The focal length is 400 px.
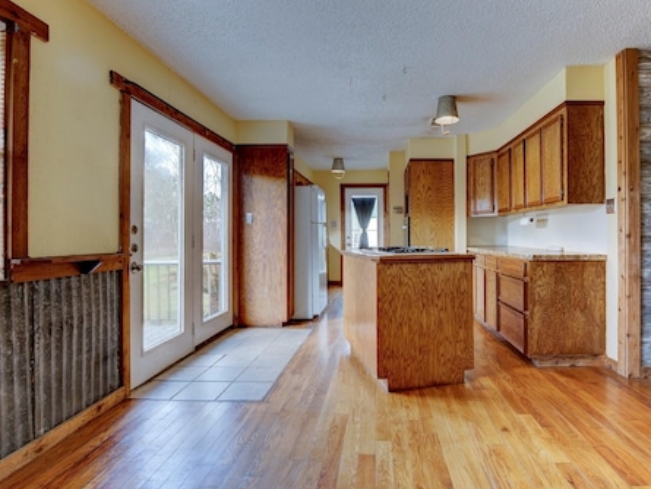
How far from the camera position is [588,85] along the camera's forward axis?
2.93m

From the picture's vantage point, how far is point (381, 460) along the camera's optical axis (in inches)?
72.8

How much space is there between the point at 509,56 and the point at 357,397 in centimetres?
267

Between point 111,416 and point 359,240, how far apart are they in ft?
19.9

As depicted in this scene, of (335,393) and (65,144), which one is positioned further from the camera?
(335,393)

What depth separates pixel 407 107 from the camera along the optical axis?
403cm

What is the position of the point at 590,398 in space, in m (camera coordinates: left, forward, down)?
(-1.70, 2.39, 0.99)

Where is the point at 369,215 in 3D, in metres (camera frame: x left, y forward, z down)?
(-0.94, 8.13, -0.60)

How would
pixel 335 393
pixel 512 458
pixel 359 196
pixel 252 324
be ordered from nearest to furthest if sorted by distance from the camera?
pixel 512 458
pixel 335 393
pixel 252 324
pixel 359 196

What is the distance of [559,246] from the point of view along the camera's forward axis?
380 centimetres

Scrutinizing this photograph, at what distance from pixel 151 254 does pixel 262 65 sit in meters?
1.66

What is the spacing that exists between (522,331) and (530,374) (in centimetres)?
38

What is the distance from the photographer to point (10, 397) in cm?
196

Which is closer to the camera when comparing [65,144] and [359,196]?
[65,144]

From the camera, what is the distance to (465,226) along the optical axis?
16.8 ft

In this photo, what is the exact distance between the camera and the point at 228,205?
4.48m

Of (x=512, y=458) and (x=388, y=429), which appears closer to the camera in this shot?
(x=512, y=458)

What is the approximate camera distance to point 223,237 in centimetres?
440

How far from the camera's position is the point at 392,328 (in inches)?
106

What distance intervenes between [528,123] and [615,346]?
7.26 feet

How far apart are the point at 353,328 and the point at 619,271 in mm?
2135

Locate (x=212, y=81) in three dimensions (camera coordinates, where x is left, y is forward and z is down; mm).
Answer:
(941, 3493, -1399)

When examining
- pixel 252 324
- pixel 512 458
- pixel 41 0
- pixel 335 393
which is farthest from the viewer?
pixel 252 324
